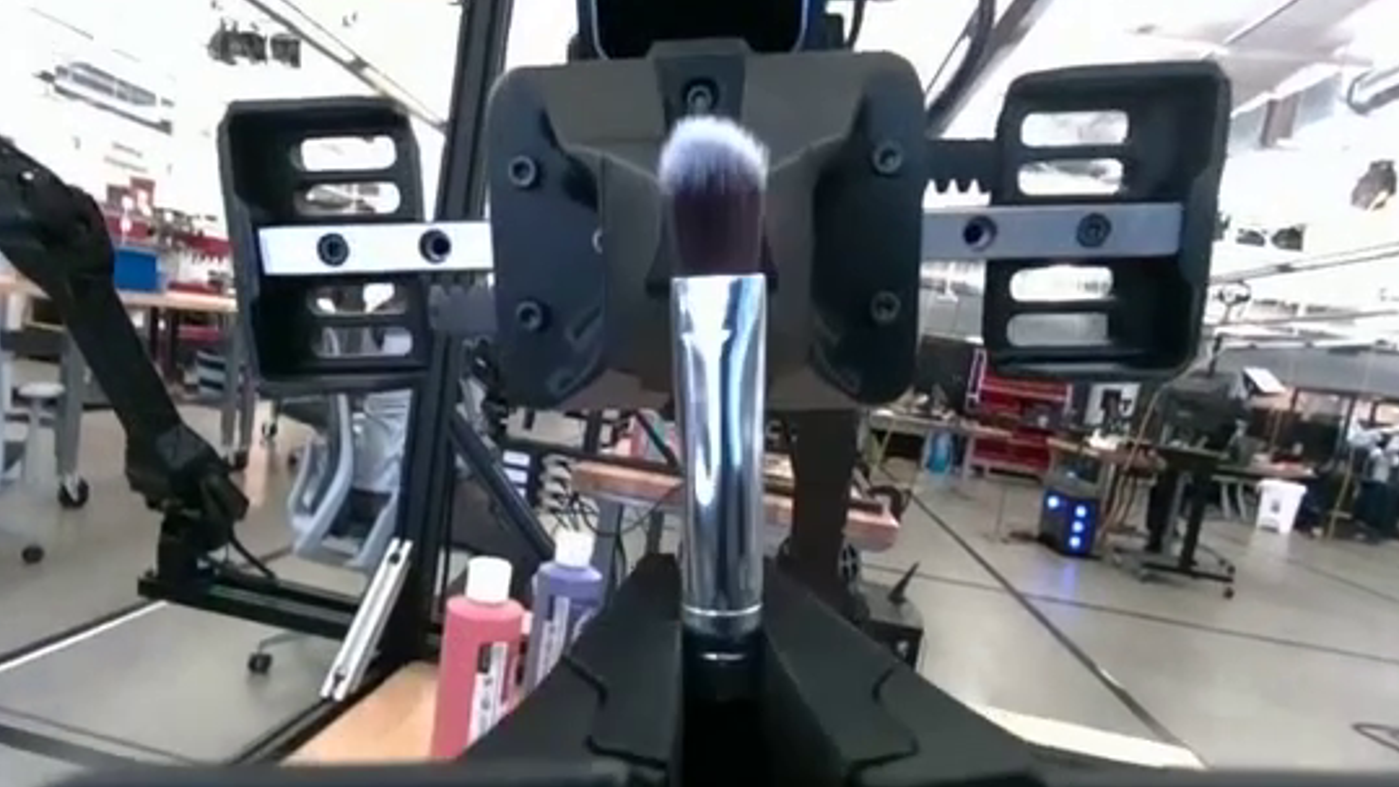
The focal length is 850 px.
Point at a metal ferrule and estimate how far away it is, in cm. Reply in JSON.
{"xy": [717, 315], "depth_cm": 8.3}
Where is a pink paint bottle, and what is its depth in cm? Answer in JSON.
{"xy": [481, 614], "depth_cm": 52.7}
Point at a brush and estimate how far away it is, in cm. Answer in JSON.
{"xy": [712, 167], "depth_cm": 8.0}
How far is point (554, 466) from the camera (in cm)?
218.1
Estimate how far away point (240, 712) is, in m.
2.29
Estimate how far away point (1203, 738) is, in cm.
292.6
